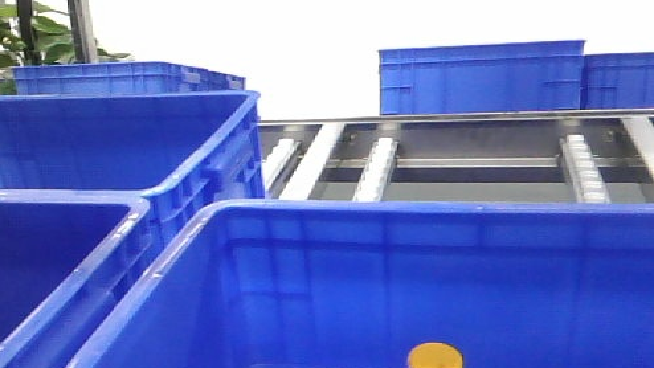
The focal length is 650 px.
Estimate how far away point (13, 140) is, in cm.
92.3
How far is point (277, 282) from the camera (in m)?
0.540
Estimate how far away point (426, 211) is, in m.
0.476
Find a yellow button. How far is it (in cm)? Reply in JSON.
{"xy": [436, 363], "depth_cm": 45.7}
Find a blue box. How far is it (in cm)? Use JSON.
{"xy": [534, 76], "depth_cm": 140.9}
